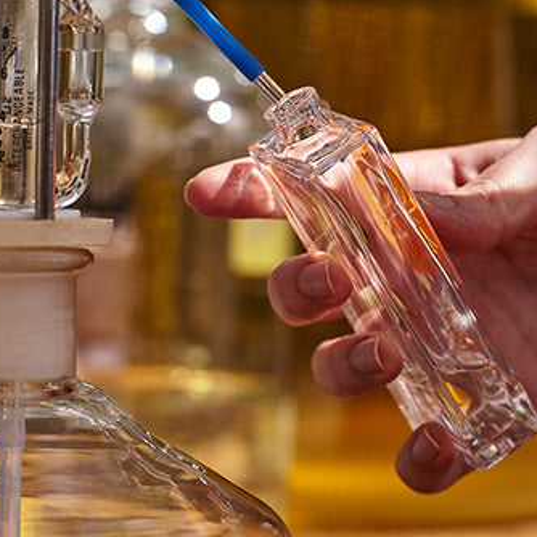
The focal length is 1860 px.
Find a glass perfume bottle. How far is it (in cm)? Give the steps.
Pixel: (394, 272)
Edge pixels: (282, 98), (507, 452)
Span in the image = sqrt((507 - 282)**2 + (452 - 98)**2) = 419 px
True span ~ 10.8 cm
Depth = focal length * true span / span in the image = 1860 * 10.8 / 419 = 47.9 cm
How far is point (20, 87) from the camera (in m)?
0.444
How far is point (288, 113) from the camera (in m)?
0.468
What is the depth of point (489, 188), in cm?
52.7
